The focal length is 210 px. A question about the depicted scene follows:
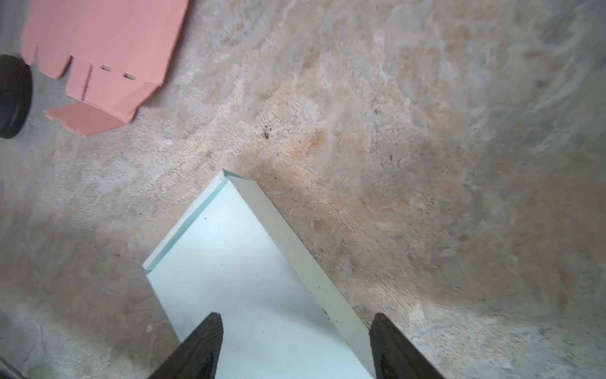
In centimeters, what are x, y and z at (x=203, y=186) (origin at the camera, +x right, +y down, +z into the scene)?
(-8.4, -1.6, 20.3)

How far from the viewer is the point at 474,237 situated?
133 millimetres

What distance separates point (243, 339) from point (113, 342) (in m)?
0.20

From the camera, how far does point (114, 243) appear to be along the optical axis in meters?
0.24

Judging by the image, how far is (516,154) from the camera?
0.13 m

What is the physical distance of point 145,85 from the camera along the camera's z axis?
22.5cm

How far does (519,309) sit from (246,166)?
0.20m

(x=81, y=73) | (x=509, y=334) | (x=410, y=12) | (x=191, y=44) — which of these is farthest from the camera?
(x=81, y=73)

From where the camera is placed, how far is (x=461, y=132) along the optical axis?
137 millimetres

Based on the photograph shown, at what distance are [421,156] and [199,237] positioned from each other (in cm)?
16.3

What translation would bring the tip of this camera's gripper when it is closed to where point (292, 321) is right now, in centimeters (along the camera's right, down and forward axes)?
(0.1, 1.6, 3.5)

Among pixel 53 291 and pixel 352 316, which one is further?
pixel 53 291

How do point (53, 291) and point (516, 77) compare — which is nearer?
point (516, 77)

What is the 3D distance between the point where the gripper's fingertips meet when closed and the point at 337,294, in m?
0.07

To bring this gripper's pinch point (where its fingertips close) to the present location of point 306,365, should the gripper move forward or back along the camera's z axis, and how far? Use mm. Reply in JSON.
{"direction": "forward", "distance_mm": 31}

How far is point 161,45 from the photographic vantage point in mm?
223

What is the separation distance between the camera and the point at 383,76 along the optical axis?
154mm

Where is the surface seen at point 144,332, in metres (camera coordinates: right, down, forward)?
(-0.152, 0.124, 0.220)

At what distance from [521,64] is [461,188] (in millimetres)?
76

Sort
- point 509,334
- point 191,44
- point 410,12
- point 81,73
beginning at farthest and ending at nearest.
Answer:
point 81,73 → point 191,44 → point 410,12 → point 509,334

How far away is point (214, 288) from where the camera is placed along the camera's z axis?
0.486ft

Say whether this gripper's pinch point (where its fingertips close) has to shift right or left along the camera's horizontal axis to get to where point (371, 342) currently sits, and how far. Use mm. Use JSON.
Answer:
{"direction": "right", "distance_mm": 36}

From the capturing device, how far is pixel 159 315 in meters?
0.21

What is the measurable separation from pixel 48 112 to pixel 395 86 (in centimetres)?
35.0

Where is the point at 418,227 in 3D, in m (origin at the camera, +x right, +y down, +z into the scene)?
(0.085, 0.015, 0.143)

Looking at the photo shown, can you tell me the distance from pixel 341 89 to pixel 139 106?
0.723 ft
